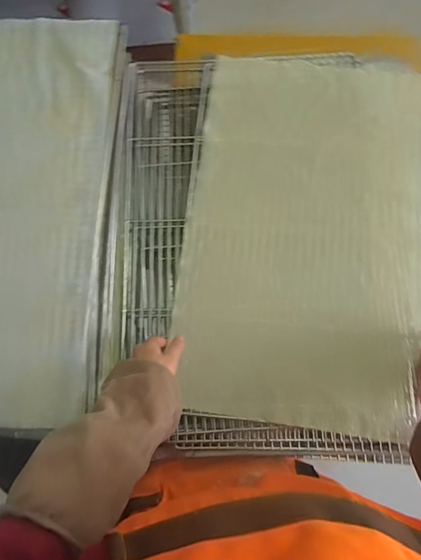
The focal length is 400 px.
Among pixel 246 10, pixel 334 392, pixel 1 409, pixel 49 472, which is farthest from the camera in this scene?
pixel 246 10

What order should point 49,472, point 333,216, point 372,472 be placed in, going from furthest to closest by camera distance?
1. point 372,472
2. point 333,216
3. point 49,472

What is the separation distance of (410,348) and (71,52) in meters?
0.683

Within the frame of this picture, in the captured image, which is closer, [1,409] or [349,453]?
[1,409]

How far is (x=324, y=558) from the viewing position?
0.216 metres

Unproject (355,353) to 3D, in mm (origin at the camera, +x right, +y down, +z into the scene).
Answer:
(214, 109, 585)

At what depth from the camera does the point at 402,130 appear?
0.665 metres

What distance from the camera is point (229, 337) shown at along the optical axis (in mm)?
606

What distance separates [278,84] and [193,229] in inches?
11.27

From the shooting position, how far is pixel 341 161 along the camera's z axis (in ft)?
2.177

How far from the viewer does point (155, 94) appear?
0.741m

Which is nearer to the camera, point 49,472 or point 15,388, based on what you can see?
point 49,472

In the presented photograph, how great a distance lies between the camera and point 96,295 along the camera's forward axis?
24.13 inches

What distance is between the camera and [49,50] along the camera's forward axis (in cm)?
60.6

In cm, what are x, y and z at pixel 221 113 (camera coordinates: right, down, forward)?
(1.8, -27.6, 68.2)

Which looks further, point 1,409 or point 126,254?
point 126,254

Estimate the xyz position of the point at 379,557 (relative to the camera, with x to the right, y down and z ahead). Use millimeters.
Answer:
(96, 159, 220)

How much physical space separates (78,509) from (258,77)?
0.673 metres

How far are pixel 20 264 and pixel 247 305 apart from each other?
32.4 cm

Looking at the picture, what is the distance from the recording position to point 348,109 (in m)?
0.674

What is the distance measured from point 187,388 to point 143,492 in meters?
0.151

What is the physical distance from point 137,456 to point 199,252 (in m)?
0.324

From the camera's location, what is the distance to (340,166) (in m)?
0.663
